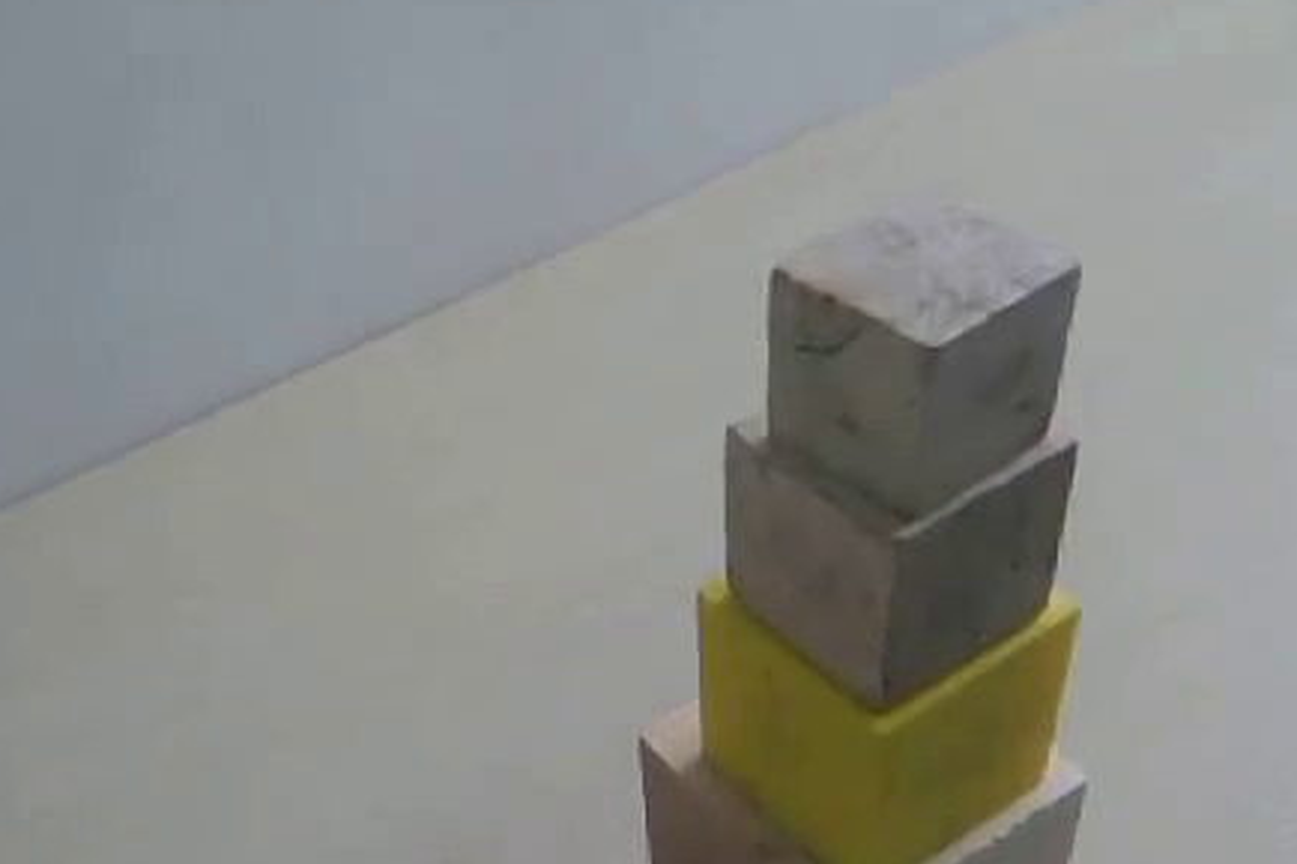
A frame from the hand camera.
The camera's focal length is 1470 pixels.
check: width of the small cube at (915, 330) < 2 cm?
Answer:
no
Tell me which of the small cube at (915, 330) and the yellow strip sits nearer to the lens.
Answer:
The small cube.
